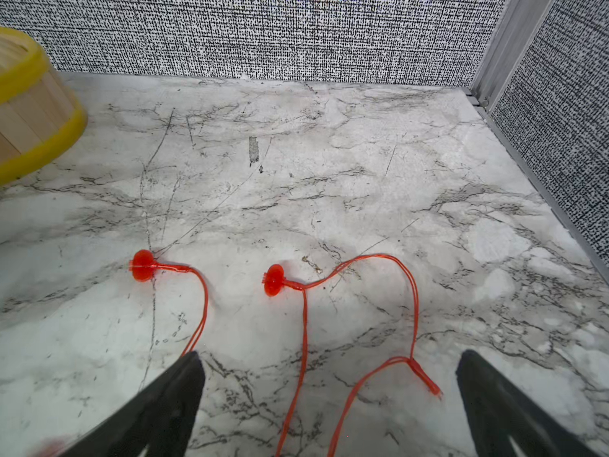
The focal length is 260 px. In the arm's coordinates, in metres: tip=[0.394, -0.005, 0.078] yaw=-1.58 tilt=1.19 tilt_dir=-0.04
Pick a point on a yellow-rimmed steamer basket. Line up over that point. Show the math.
Yellow-rimmed steamer basket: at (30, 118)
Going straight down, the gripper lands at: (324, 402)
Error right in the picture ≈ -0.261 m
Error up in the picture ≈ 0.182 m
Picture right, in the arm's axes = (cos(yaw), sin(yaw)) = (cos(-1.58), sin(-1.58)) = (-0.009, -1.000)
Picture up, in the arm's axes = (-sin(yaw), cos(yaw)) = (1.000, -0.009)
Move = error right · picture right + error up · picture up = -0.261 · (-0.009, -1.000) + 0.182 · (1.000, -0.009) = (0.184, 0.259) m
Goal = tip + move = (0.394, -0.005) + (0.184, 0.259) = (0.578, 0.254) m
Distance to move = √(0.184² + 0.259²) = 0.318 m
Lined up before the move (within 0.02 m)? 0.318 ≥ 0.02, so no
